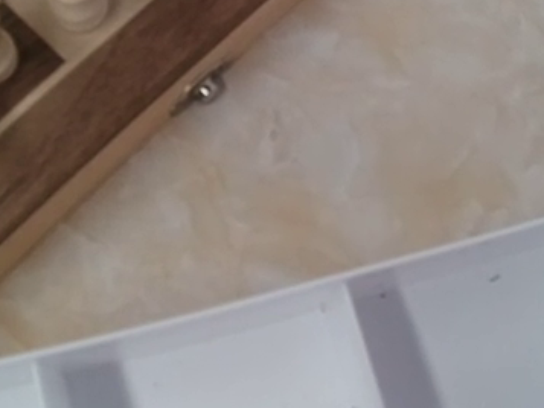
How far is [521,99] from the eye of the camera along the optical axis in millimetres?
251

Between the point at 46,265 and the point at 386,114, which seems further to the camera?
the point at 386,114

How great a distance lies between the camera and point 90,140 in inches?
8.34

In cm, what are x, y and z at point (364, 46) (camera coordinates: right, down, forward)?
(3.1, -5.2, 25.3)

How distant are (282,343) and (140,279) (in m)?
0.045

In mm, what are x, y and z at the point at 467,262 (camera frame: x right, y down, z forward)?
(57, 17, 222)

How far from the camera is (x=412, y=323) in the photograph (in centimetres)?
22.6

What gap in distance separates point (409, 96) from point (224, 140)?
0.062m

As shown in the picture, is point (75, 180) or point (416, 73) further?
point (416, 73)

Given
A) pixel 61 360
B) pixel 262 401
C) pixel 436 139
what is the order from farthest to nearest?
pixel 436 139
pixel 262 401
pixel 61 360

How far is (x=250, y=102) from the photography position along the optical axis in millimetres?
244

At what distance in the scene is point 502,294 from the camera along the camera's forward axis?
9.08 inches

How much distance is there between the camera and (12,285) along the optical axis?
22.3 cm

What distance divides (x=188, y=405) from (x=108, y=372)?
2.4cm

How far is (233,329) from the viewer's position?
21.6cm

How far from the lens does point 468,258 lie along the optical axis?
0.217 m

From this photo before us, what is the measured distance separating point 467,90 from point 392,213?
0.167 ft

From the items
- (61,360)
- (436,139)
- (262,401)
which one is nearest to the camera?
(61,360)

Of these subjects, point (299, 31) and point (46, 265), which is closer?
point (46, 265)

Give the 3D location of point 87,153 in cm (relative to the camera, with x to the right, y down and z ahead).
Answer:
(-5.1, -1.4, 21.1)

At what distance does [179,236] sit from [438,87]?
0.097 meters

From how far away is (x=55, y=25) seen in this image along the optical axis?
0.221 meters

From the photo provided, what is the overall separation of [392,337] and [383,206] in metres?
0.040
